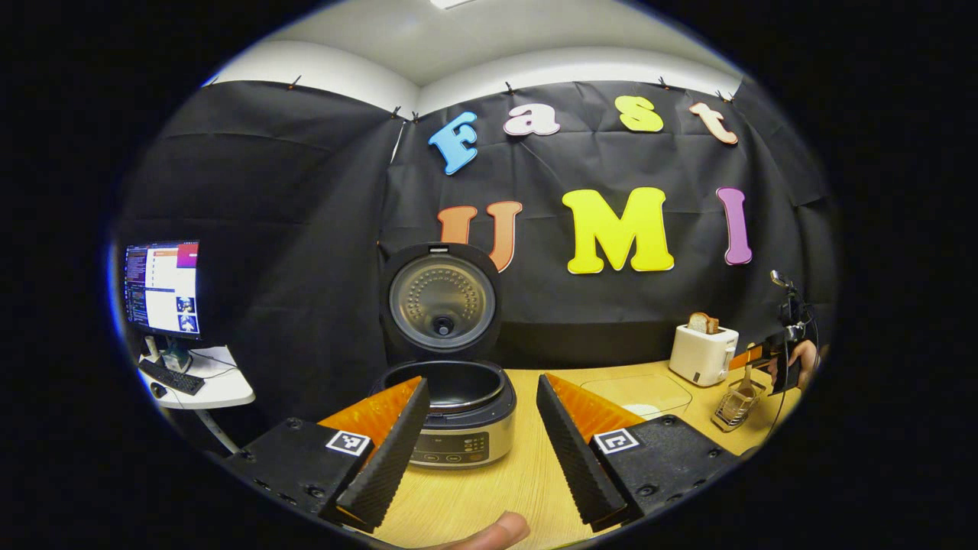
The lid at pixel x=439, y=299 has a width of 21.1 centimetres.
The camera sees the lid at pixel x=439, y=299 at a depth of 42.0 centimetres.
